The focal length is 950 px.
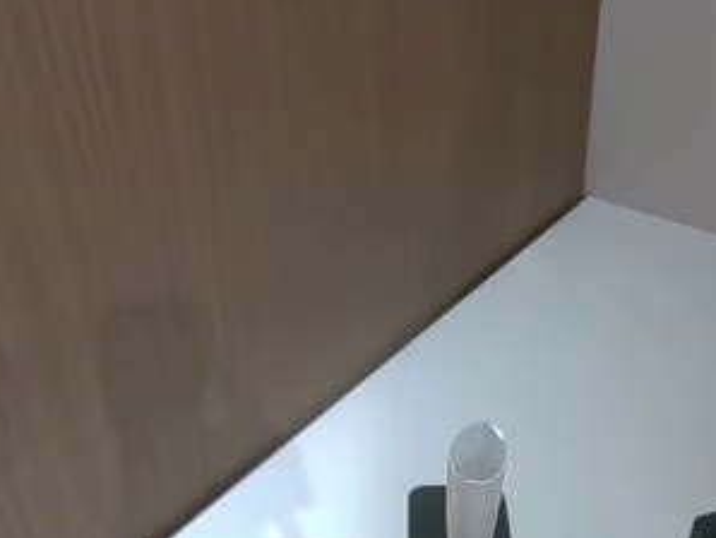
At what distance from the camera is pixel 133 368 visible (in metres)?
0.478

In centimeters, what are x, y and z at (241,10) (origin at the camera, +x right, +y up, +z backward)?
(-5.5, 12.4, -46.4)

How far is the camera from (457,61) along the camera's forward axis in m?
0.638

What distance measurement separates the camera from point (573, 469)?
22.48 inches

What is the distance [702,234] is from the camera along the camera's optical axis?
0.810m

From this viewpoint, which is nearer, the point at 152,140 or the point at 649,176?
the point at 152,140

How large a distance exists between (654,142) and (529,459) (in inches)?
13.67

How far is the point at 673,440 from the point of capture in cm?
58.9

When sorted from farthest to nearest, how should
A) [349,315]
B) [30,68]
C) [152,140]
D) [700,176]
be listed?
[700,176]
[349,315]
[152,140]
[30,68]

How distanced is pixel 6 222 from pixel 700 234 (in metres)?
0.608

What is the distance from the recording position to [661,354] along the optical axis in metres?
0.668

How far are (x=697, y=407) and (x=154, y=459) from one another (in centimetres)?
35.1

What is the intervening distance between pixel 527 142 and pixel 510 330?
0.528 feet

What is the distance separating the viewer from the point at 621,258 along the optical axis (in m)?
0.785

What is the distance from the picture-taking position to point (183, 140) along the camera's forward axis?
0.459m

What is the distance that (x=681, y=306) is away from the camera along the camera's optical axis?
2.357ft

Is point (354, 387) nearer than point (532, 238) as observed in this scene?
Yes

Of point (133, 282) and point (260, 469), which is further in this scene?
point (260, 469)

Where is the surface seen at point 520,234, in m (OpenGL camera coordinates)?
(0.140, 0.029, -0.806)

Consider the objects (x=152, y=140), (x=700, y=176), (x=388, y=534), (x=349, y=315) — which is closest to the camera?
(x=152, y=140)

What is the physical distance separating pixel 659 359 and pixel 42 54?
1.521 feet

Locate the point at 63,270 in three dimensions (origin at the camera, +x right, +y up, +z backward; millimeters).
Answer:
(-129, -1, -426)

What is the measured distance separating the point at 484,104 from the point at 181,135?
0.953 feet
